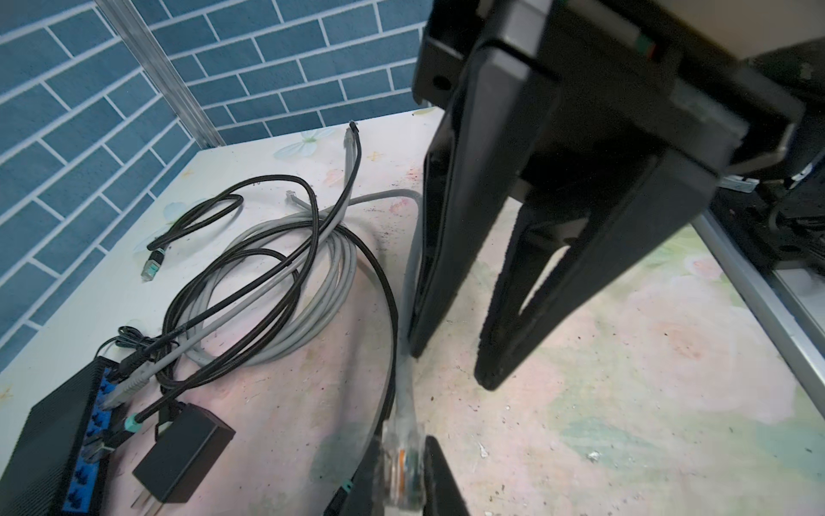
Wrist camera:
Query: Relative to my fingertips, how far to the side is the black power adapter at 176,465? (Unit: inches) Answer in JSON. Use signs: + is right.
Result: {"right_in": -5.9}
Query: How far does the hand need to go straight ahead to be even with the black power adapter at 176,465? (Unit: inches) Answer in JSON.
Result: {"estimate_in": 2.5}
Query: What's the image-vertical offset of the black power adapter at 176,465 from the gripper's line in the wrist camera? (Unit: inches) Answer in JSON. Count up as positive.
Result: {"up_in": -4.0}
